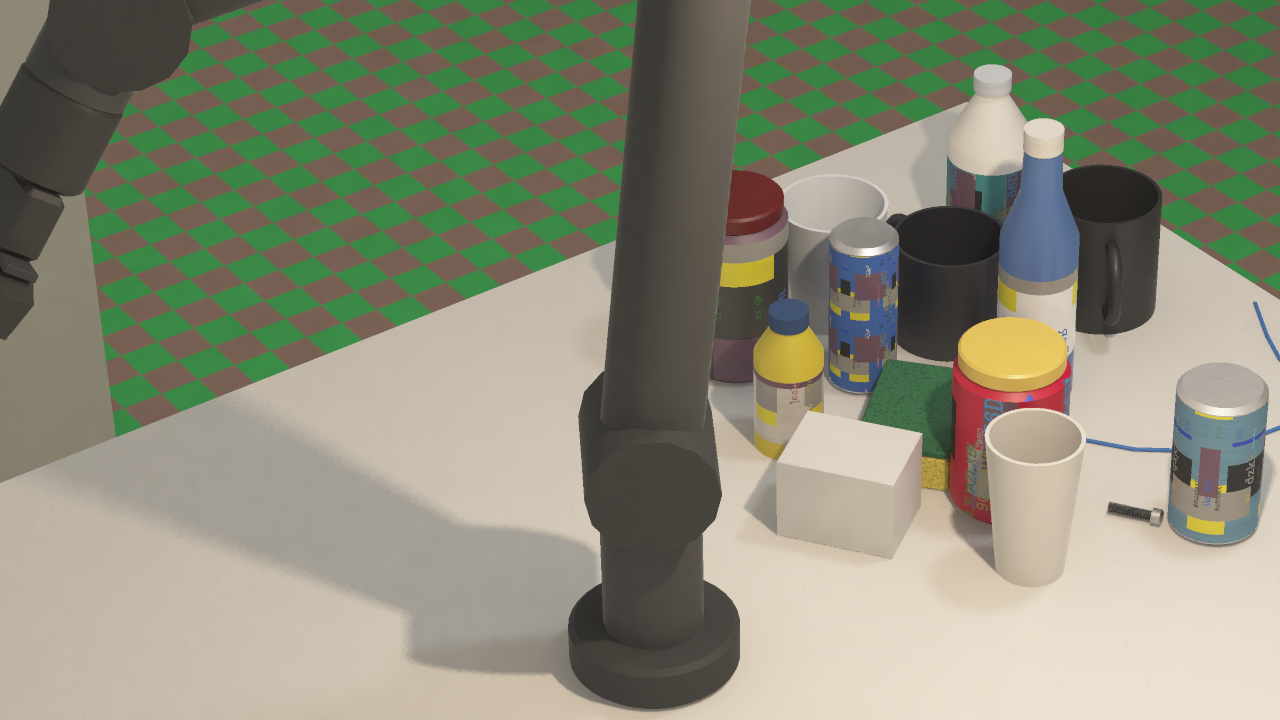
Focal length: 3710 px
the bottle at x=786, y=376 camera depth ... 2.76 metres
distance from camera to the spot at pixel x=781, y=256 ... 2.84 metres
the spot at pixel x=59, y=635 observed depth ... 2.65 metres
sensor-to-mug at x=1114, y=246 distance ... 2.88 metres
